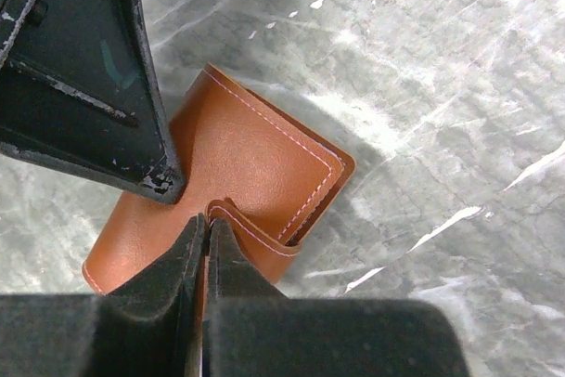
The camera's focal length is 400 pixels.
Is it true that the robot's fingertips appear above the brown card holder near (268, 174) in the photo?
No.
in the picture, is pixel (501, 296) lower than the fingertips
Yes.
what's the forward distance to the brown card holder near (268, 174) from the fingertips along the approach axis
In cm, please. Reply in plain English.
Only counting the approach direction, the brown card holder near (268, 174) is forward of the fingertip plane by 1.4 centimeters.
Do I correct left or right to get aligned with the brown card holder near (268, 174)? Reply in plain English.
Relative to the end effector, the brown card holder near (268, 174) falls on the right.
